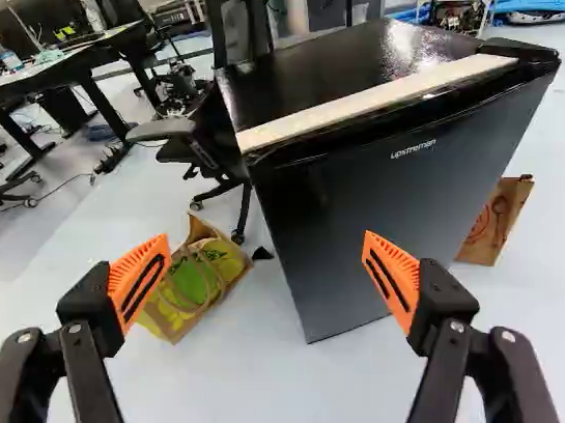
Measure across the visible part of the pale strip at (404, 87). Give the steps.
Real span ≈ 41.0 cm
Opposite edges: (239, 143), (500, 56)
Span in the image = √((500 − 239)² + (143 − 56)²) = 275 px
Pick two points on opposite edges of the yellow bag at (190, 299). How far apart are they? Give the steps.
Real span ≈ 46.1 cm
Opposite edges: (170, 341), (223, 234)
Span in the image = √((223 − 170)² + (341 − 234)²) = 119 px
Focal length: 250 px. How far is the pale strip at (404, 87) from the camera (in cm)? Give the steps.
Depth = focal length × real span / span in the image = 250 × 41.0 / 275 = 37.3 cm
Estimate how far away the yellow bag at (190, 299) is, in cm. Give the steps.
Depth = focal length × real span / span in the image = 250 × 46.1 / 119 = 96.8 cm
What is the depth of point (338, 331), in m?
0.808
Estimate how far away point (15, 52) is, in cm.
155.6
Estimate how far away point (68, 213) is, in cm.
171.1
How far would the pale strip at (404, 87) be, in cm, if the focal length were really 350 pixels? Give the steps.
Depth = focal length × real span / span in the image = 350 × 41.0 / 275 = 52.2 cm
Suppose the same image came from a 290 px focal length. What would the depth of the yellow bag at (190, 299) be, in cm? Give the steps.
Depth = focal length × real span / span in the image = 290 × 46.1 / 119 = 112.3 cm
